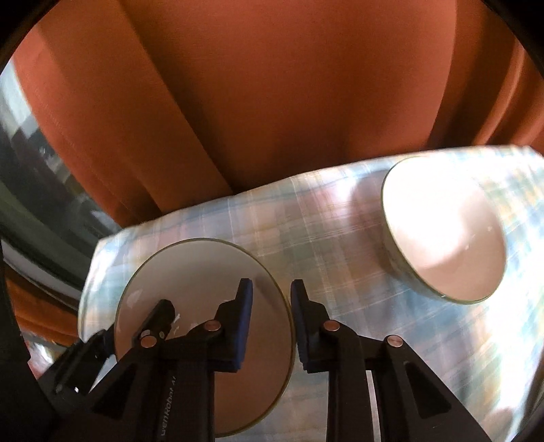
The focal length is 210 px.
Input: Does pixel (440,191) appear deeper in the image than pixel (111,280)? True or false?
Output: False.
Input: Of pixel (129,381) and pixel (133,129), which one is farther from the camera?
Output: Pixel (133,129).
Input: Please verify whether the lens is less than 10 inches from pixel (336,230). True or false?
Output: True.
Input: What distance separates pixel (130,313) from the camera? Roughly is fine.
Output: 4 inches.
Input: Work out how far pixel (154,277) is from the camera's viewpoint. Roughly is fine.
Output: 5 inches.
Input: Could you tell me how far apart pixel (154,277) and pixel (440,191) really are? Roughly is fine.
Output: 10 inches.
